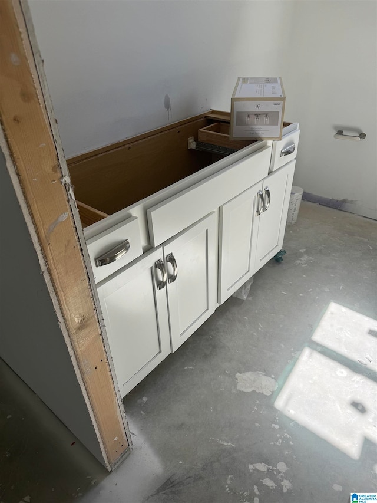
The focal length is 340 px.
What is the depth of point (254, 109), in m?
1.481
